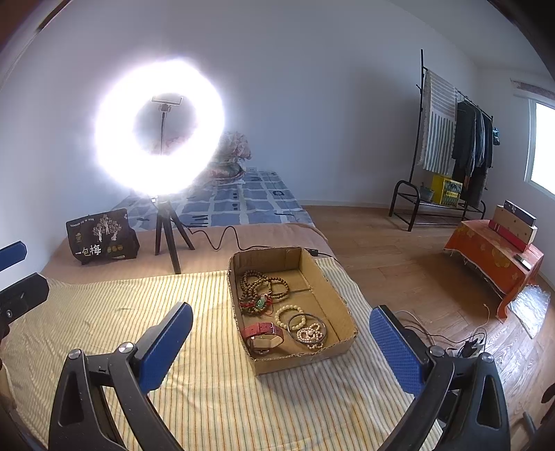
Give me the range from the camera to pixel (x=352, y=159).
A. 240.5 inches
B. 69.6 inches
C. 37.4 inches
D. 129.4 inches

B

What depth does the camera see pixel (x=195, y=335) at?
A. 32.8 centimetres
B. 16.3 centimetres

A

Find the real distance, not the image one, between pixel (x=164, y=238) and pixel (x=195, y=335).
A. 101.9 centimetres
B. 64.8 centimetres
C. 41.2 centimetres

C

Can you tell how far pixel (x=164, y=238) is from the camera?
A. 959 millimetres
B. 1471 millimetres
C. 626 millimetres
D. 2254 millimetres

C

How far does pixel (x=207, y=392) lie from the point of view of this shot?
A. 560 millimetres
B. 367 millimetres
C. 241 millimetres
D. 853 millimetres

C

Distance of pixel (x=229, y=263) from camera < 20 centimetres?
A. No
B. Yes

A

